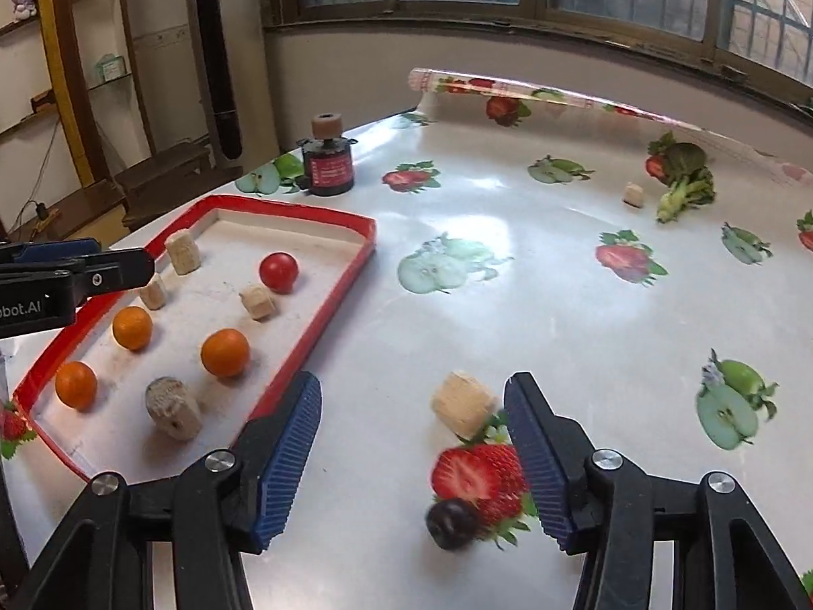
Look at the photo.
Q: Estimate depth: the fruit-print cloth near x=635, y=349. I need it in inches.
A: 10.8 inches
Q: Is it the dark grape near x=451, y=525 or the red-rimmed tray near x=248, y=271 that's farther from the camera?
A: the red-rimmed tray
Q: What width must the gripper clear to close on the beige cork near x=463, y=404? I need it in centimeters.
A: 3.4 centimeters
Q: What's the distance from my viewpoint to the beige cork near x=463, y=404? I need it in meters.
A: 0.220 meters
